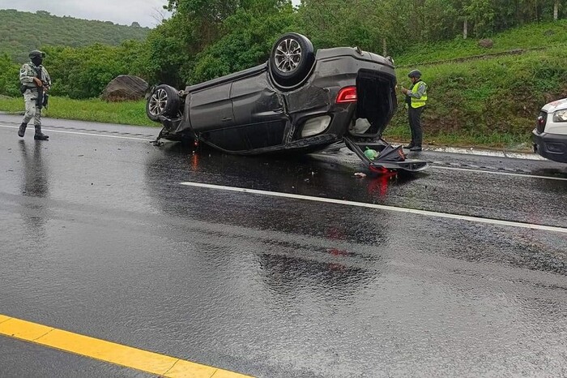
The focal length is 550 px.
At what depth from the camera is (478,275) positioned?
4.06m

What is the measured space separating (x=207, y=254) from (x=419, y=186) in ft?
11.7

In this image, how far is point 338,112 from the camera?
7508 mm

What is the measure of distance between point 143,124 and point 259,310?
39.1 feet

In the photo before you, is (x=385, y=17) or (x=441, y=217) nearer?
(x=441, y=217)

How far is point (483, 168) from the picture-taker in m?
8.60

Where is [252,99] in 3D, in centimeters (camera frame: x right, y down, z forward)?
(-47, -135, 831)

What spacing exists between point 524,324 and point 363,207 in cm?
275

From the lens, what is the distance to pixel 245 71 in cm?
847

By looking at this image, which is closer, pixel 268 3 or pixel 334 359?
pixel 334 359

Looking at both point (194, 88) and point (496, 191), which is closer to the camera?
point (496, 191)

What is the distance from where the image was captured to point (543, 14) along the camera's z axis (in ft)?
114

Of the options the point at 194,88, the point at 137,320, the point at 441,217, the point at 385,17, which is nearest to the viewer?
the point at 137,320

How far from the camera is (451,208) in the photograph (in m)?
5.98

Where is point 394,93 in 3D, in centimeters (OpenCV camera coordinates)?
(167, -144, 830)

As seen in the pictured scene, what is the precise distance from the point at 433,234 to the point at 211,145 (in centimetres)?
520

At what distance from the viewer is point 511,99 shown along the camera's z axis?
12062mm

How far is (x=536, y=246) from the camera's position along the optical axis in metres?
4.70

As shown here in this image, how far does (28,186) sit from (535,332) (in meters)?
5.71

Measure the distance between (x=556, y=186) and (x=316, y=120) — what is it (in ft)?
11.0

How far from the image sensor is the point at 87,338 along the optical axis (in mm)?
3049

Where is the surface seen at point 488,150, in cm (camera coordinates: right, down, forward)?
(406, -76, 1088)

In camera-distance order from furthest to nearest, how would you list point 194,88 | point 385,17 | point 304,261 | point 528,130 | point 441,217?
point 385,17 → point 528,130 → point 194,88 → point 441,217 → point 304,261
